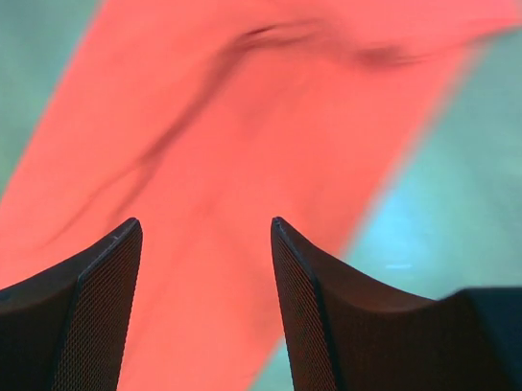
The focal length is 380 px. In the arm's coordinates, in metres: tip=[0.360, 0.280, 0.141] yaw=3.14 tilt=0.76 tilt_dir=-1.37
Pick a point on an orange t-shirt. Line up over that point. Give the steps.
Orange t-shirt: at (248, 83)
Going straight down, the gripper lands at: (244, 180)
Error right in the picture: about 0.003 m
Error up in the picture: about 0.068 m
Picture right, in the arm's axes = (cos(yaw), sin(yaw)) = (cos(3.14), sin(3.14)) = (-1.000, 0.002)
Picture up, in the arm's axes = (-sin(yaw), cos(yaw)) = (-0.002, -1.000)
Move = error right * picture right + error up * picture up = 0.003 * (-1.000, 0.002) + 0.068 * (-0.002, -1.000) = (-0.003, -0.068) m
Goal = tip + move = (0.360, 0.280) + (-0.003, -0.068) = (0.357, 0.212) m
Distance to move = sqrt((-0.003)^2 + (-0.068)^2) = 0.068 m
Lined up before the move (within 0.02 m)? 0.068 >= 0.02, so no
